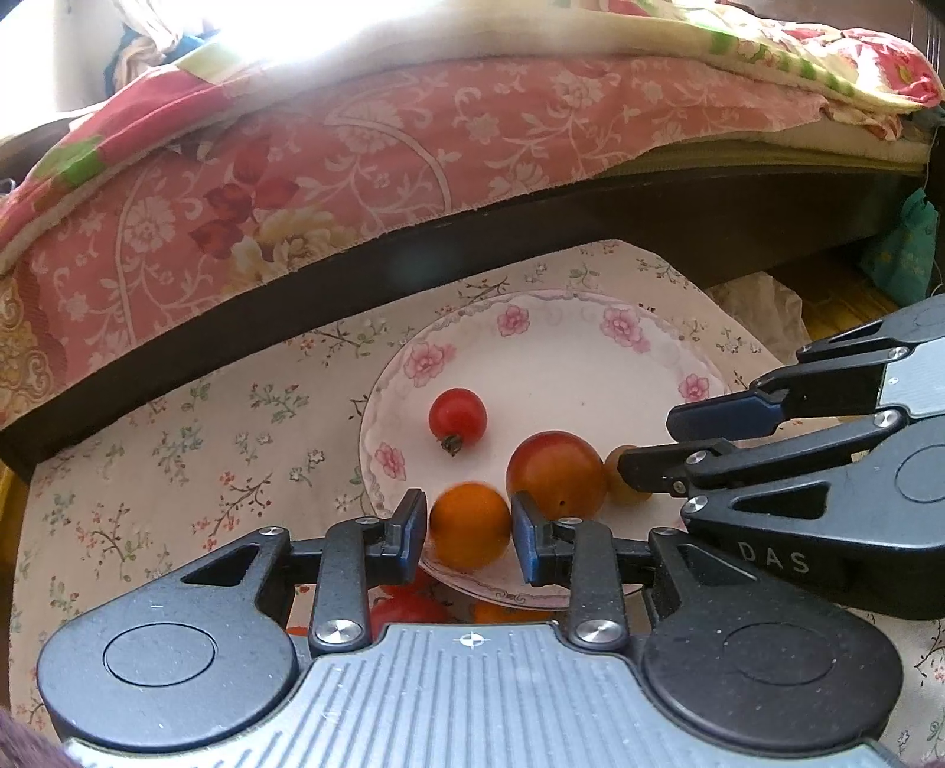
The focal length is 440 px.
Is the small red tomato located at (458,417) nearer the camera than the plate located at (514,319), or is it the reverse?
the small red tomato

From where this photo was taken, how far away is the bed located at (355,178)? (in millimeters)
262 millimeters

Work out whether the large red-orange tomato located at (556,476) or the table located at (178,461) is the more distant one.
the table

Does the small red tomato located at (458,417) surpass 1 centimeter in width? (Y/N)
Y

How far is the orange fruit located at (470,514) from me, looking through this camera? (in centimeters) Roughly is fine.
14 centimeters

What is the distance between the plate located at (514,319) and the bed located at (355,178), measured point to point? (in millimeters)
144 millimeters

